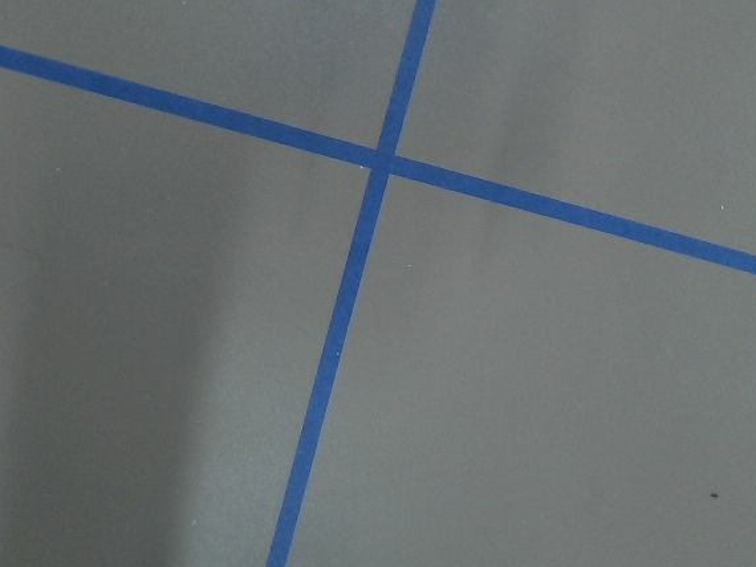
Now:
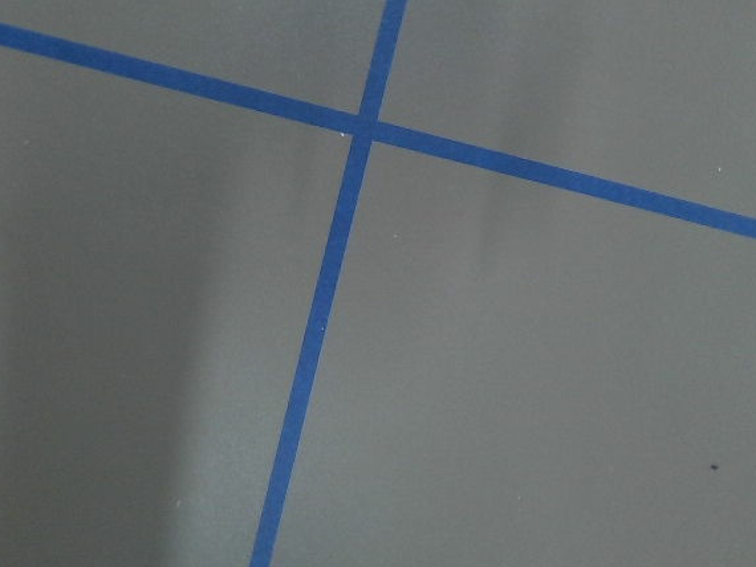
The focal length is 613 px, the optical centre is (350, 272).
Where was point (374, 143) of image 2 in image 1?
[391, 176]
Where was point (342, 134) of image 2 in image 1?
[361, 167]
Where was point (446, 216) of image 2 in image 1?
[458, 247]
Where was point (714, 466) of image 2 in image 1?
[713, 495]
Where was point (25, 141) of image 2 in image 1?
[57, 167]
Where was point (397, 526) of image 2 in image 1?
[405, 547]
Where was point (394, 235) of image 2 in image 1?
[408, 264]
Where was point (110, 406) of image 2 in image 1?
[130, 424]
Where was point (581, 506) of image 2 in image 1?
[584, 530]
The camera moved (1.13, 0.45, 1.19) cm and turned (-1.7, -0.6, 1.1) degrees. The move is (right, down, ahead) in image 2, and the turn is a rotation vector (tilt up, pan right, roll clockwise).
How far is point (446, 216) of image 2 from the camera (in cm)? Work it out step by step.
Match in image 1: (458, 247)
Lens distortion: small
With the camera's turn undone = (458, 247) rotated by (1.7, 0.6, -1.1) degrees = (464, 227)
Parallax in x = 464 - 446 = 18 px
Pixels from centre = 464 - 350 = 114 px
Depth = (focal length × move right - pixels from centre × move ahead) / parallax = (613 × 1.13 - 114 × 1.19) / 18 = (692.69 - 135.66) / 18 = 557.03 / 18 = 30.9 cm
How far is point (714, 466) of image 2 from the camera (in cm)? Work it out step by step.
Match in image 1: (713, 495)
Lens distortion: small
With the camera's turn undone = (713, 495) rotated by (1.7, 0.6, -1.1) degrees = (722, 469)
Parallax in x = 722 - 714 = 8 px, too small to triangulate
Depth ≈ 33.7 cm
